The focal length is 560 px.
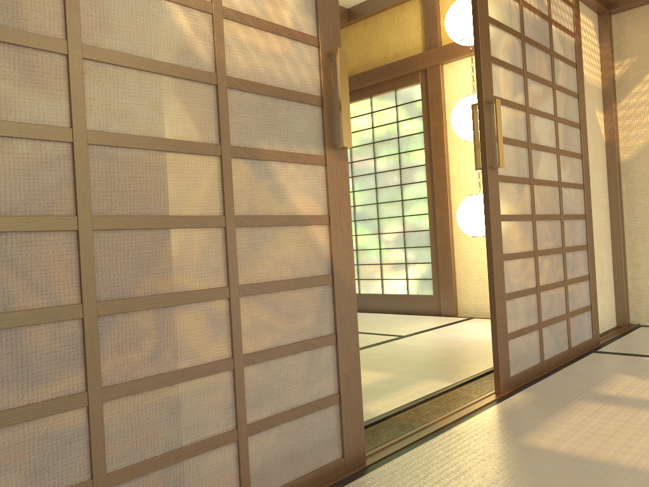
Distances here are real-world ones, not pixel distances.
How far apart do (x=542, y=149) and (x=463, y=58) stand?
2188mm

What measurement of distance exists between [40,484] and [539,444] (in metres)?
1.47

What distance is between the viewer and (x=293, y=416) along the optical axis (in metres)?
1.56

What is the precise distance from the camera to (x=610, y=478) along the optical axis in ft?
5.10

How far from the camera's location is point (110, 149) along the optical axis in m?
1.22

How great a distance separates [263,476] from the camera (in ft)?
4.87

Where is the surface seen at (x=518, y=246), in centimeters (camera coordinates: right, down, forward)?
(92, 2, 267)

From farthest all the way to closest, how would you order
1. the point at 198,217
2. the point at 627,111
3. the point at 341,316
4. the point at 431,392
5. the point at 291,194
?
1. the point at 627,111
2. the point at 431,392
3. the point at 341,316
4. the point at 291,194
5. the point at 198,217

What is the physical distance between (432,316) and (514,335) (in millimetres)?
2410

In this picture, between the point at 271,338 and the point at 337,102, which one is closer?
the point at 271,338

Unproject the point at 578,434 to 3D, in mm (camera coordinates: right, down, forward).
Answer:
(859, 647, 1903)

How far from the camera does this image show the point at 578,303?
322 cm

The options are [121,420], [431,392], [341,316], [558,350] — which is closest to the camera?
[121,420]

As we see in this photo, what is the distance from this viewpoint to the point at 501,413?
2.18 m

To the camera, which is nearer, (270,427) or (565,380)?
(270,427)

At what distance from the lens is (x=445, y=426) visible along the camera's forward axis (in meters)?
2.08

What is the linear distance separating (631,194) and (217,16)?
141 inches

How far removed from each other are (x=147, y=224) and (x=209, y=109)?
345 mm

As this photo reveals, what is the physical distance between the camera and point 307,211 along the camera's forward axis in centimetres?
165

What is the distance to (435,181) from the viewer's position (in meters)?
5.01

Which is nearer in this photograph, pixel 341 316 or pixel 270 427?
pixel 270 427

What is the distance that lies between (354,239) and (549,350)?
3.08 m

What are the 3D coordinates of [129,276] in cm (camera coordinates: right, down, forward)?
(-43, 7, 124)
